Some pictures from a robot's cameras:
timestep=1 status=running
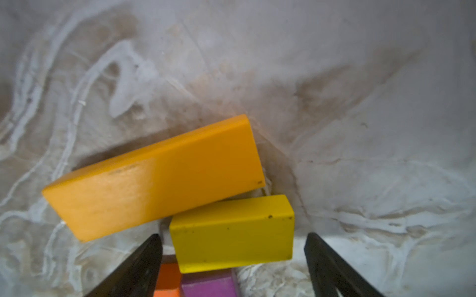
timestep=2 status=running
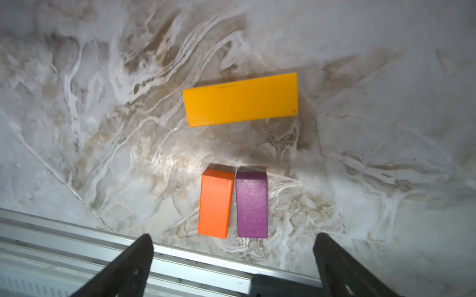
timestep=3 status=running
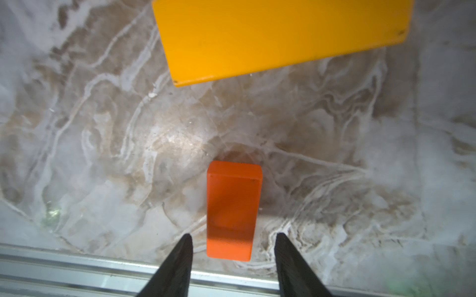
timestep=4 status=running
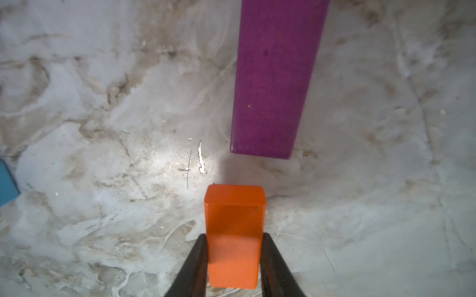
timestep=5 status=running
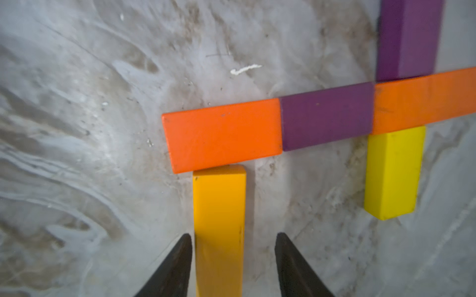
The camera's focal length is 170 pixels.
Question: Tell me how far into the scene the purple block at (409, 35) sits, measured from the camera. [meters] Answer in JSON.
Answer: {"value_m": 0.093}

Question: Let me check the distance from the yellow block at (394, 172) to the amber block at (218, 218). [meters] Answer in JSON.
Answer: {"value_m": 0.120}

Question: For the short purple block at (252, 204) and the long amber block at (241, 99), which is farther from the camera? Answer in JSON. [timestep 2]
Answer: {"value": "short purple block"}

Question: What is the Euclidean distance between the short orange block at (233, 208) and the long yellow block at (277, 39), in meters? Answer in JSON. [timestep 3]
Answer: {"value_m": 0.078}

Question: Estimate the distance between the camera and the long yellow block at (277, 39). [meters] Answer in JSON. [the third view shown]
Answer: {"value_m": 0.062}

